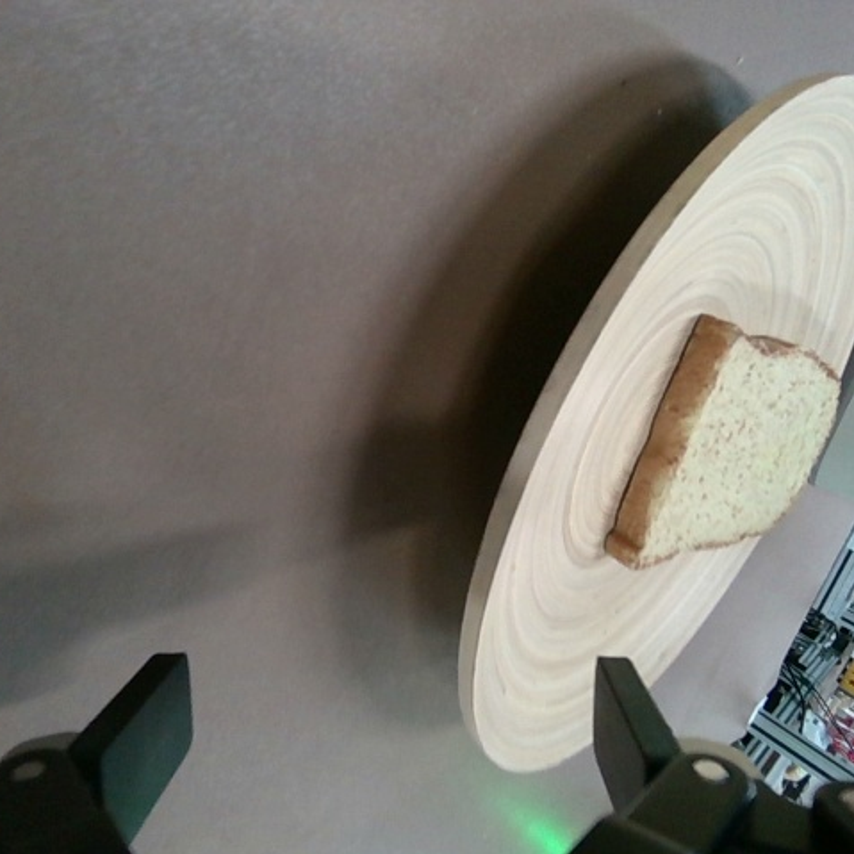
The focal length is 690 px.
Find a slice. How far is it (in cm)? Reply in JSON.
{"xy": [744, 418], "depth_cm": 31.9}
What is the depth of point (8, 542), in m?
0.133
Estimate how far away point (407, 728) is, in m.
0.290
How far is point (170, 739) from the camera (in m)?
0.141
